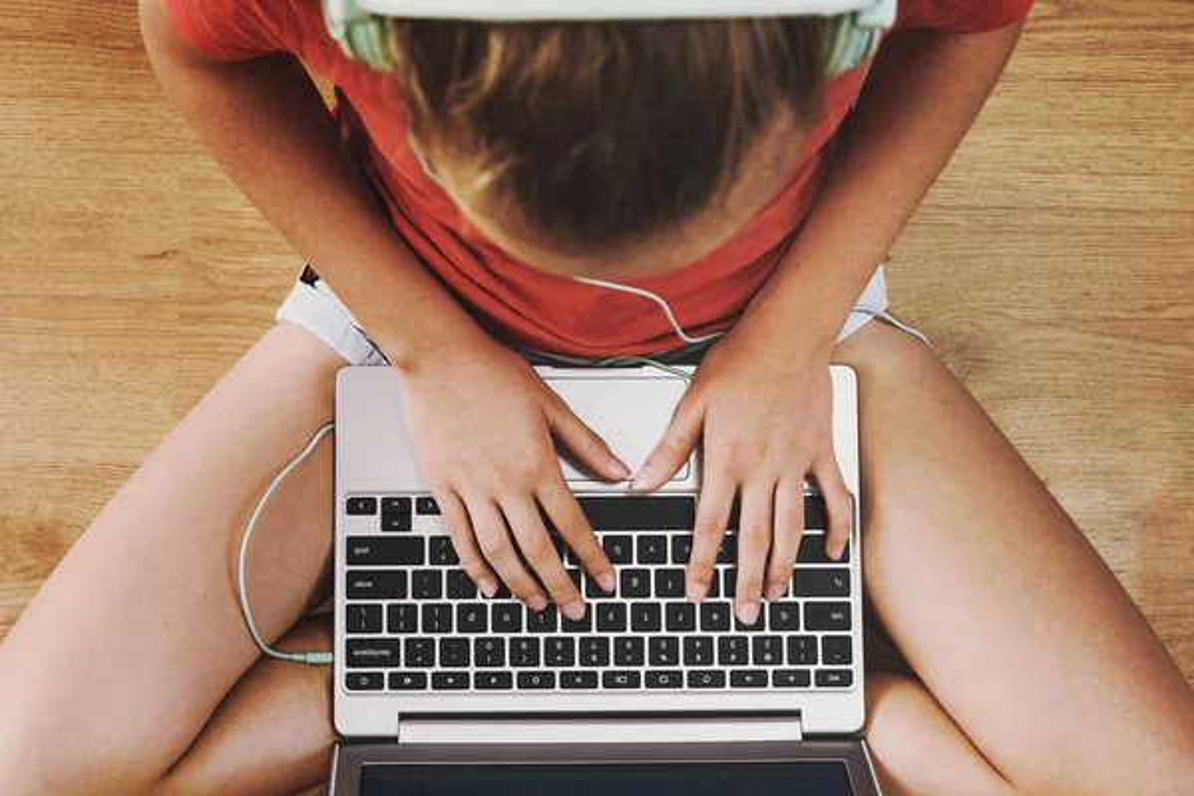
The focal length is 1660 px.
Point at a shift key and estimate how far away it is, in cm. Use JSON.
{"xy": [387, 552], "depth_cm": 90.2}
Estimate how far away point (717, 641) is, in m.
0.90
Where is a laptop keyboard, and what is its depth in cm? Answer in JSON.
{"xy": [613, 631], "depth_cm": 90.2}
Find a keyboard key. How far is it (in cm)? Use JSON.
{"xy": [639, 512], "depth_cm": 90.2}
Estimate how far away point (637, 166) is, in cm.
63.3
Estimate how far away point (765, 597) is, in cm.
90.2
